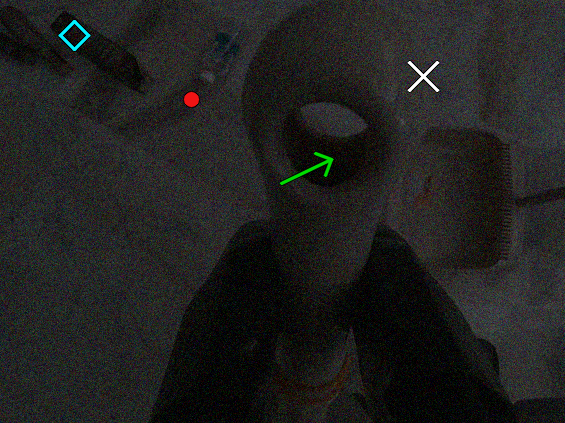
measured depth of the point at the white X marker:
6.7 centimetres
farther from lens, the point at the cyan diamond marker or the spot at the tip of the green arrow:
The point at the cyan diamond marker
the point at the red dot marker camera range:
70.8 centimetres
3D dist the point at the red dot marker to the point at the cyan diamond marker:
24.3 centimetres
